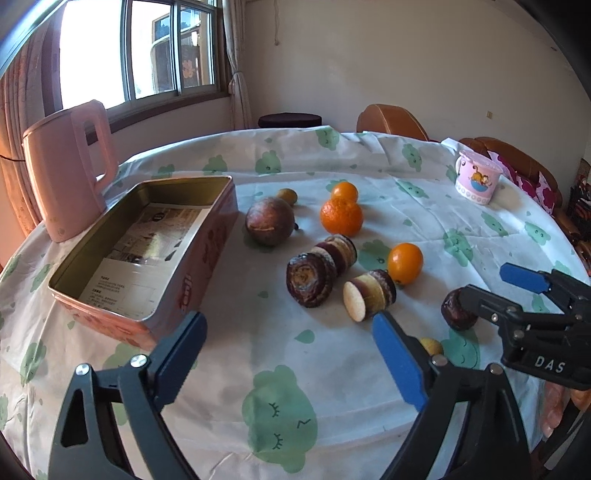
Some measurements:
For the log: distance between the tin @ [206, 258] and the spot at [463, 136], in centimeters? Format: JSON
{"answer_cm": 303}

For the log: distance between the spot at [291, 165] and the spot at [278, 375], in centimeters? Format: JSON
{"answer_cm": 33}

For the log: distance between the spot at [408, 223] and the spot at [306, 312], in centimeters? Format: JSON
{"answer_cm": 18}

For the log: distance between the spot at [251, 84] and the spot at [462, 264], in centimeters? Format: JSON
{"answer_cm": 260}

Compare the depth of the tin @ [206, 258] and the spot at [278, 375]. Which is farther? Format: JSON
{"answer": "tin @ [206, 258]"}

